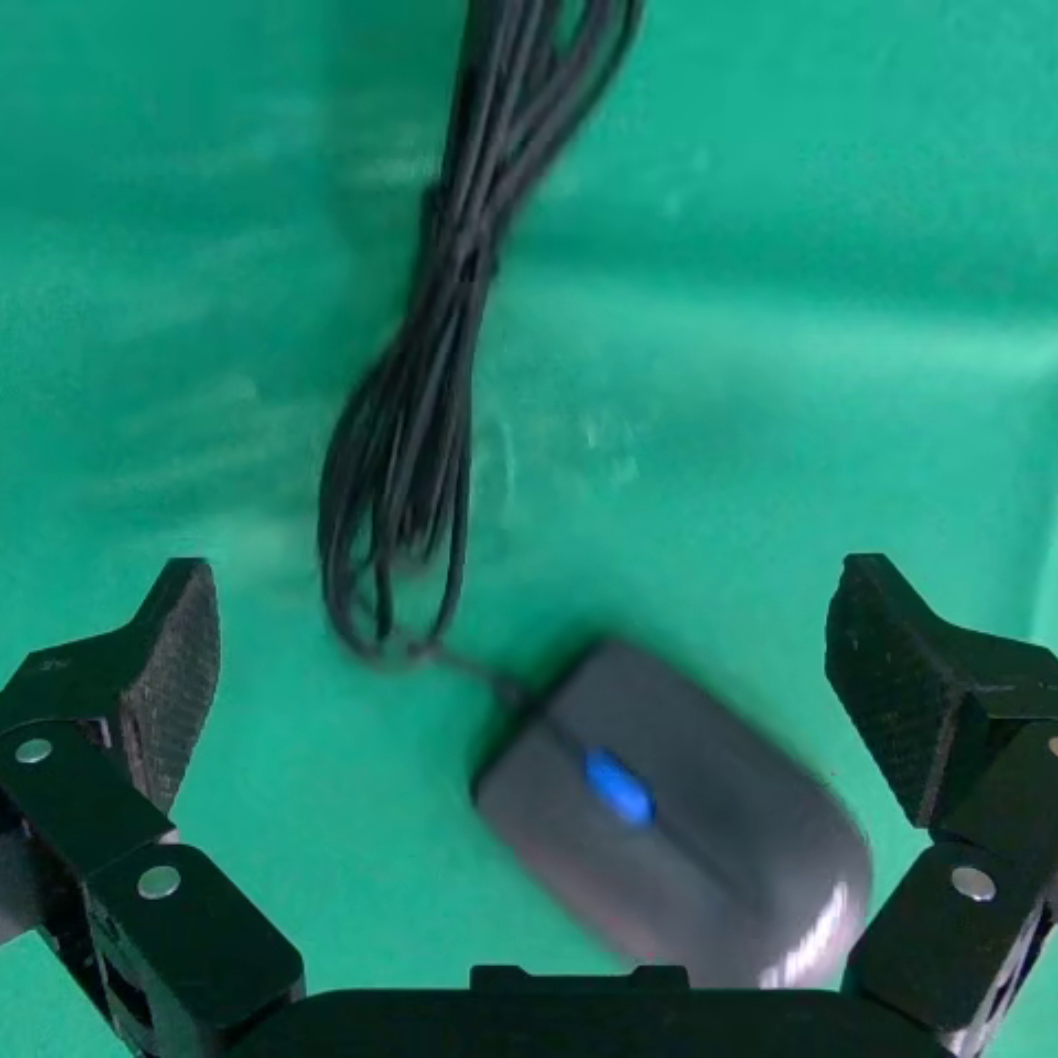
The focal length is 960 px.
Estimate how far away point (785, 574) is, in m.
0.230
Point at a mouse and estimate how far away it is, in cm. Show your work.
Pixel: (673, 810)
Edge pixels: (599, 941), (768, 734)
Span in pixels = √((768 − 599)² + (941 − 734)²) = 267 px
Physical span ≈ 6.5 cm
Depth = focal length × physical span ÷ span in pixels = 960 × 6.5 ÷ 267 = 23.4 cm
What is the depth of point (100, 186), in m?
0.179
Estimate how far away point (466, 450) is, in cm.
20.0
